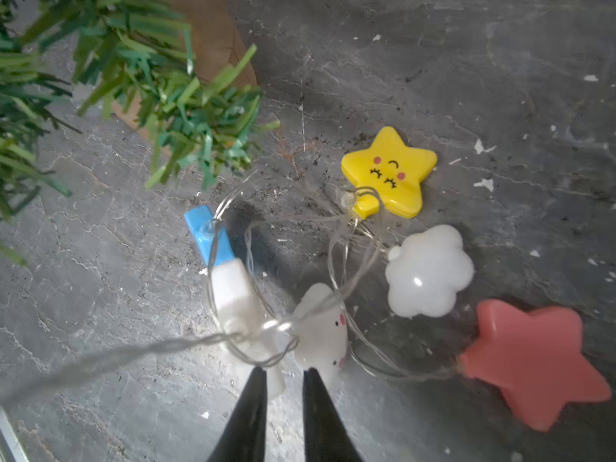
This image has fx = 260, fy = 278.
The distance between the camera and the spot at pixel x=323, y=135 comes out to 0.199 m.
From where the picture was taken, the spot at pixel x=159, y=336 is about 0.186 m away.
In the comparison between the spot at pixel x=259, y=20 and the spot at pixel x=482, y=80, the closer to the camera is the spot at pixel x=482, y=80.
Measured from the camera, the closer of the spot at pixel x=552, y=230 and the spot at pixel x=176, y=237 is the spot at pixel x=552, y=230.
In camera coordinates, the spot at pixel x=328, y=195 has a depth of 0.189 m.
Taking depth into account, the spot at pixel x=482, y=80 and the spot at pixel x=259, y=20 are 0.187 m apart.
